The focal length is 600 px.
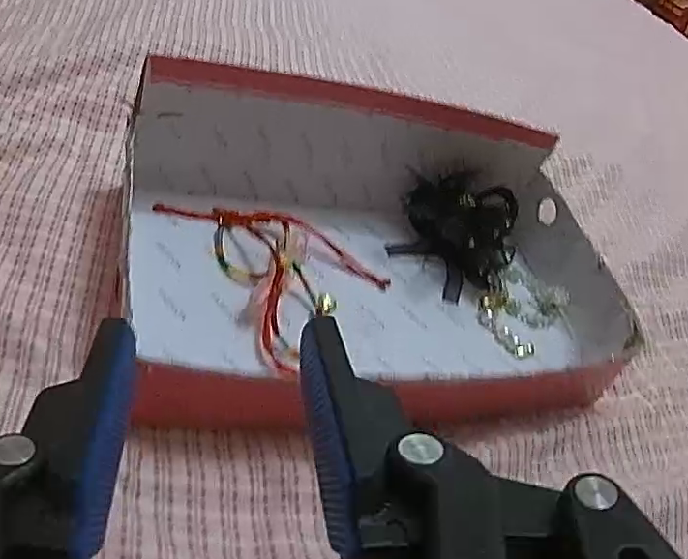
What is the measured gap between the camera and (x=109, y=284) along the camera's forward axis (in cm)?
26.8

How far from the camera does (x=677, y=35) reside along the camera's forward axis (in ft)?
4.131

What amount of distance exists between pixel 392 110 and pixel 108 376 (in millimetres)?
272

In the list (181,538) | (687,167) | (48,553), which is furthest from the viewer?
(687,167)

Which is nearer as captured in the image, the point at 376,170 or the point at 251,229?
the point at 251,229

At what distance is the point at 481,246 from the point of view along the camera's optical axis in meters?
0.357

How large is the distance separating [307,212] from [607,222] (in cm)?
26.5

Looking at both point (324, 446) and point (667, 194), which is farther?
point (667, 194)

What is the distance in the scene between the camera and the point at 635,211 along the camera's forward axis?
1.603 feet

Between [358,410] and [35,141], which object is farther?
[35,141]

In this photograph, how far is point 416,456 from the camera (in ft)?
0.269

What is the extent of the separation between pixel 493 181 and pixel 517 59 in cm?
35.9

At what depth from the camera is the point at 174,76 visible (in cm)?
28.1

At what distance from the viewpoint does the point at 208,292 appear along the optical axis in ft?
0.949

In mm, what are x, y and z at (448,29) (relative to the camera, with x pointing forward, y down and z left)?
(659, -289, -135)

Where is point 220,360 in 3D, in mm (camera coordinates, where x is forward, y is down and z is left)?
(263, 37, 55)

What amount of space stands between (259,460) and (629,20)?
1263mm

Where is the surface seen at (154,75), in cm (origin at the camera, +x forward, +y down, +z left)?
(27.8, -10.3, 9.4)

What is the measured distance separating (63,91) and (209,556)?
1.011 feet

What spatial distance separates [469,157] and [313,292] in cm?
13.8

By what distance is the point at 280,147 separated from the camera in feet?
1.087

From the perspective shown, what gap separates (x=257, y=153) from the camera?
33.0cm

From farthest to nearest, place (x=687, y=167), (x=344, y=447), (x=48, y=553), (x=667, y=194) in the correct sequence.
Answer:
1. (x=687, y=167)
2. (x=667, y=194)
3. (x=344, y=447)
4. (x=48, y=553)
